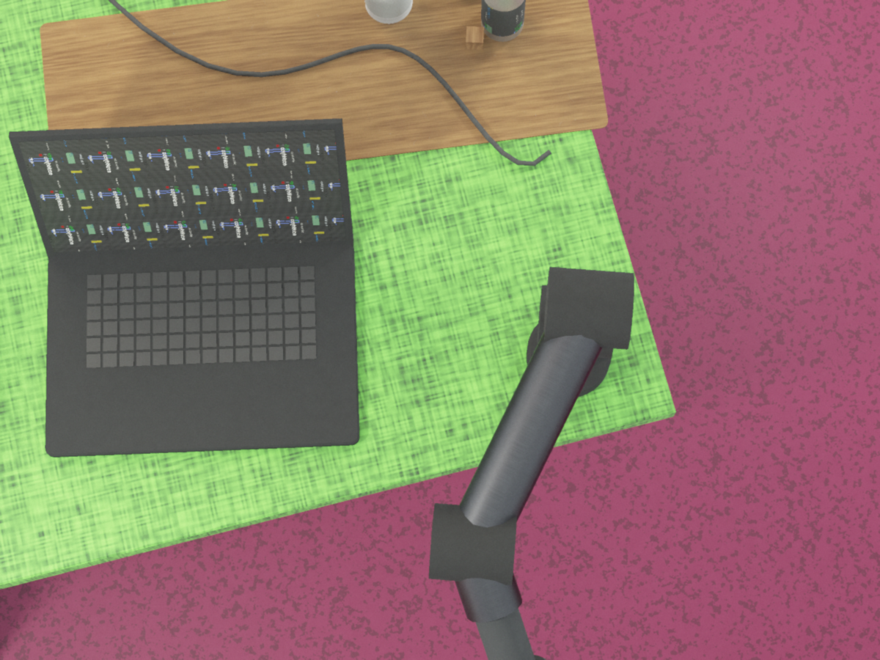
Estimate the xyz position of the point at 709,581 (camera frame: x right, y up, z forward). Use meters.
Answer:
(0.391, -0.366, 2.723)

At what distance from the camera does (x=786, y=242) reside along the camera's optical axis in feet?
9.379

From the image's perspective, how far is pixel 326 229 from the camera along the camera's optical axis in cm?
215.4

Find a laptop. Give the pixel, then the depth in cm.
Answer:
(196,286), 217.0 cm

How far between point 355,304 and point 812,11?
3.780 ft

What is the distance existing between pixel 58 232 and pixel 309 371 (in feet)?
1.077

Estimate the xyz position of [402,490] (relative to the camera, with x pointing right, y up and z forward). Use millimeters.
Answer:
(-55, -237, 2761)

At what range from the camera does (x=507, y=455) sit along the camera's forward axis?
1.768 metres

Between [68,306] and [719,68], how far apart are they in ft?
4.004

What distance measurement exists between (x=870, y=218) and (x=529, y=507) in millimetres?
690

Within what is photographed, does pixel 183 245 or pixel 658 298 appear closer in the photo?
pixel 183 245

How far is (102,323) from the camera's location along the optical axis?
215.9 cm

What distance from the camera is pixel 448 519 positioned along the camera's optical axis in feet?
5.834

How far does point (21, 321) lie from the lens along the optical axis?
217.3 cm

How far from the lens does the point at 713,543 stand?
8.982 feet

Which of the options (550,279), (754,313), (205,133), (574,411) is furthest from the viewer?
(754,313)

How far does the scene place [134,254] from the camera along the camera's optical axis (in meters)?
2.181

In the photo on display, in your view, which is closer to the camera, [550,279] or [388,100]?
[550,279]
